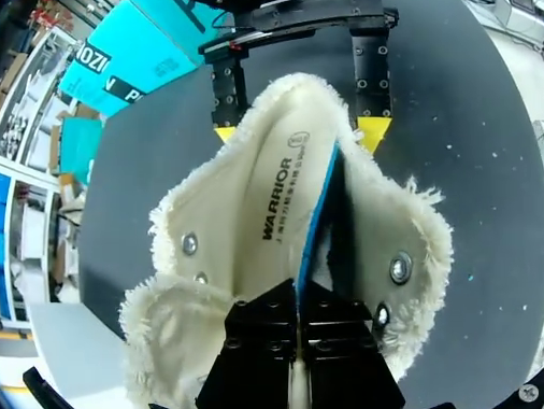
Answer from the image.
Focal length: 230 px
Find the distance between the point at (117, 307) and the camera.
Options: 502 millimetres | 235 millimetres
235 millimetres
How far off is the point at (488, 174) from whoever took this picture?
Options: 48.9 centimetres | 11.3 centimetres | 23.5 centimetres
11.3 centimetres
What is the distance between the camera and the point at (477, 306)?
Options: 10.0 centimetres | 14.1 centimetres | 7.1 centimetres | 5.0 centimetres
10.0 centimetres
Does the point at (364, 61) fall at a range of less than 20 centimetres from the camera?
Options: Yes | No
Yes
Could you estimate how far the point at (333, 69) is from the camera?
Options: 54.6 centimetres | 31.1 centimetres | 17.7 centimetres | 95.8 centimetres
17.7 centimetres
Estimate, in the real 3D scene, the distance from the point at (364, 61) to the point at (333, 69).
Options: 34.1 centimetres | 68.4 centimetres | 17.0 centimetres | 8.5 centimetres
8.5 centimetres
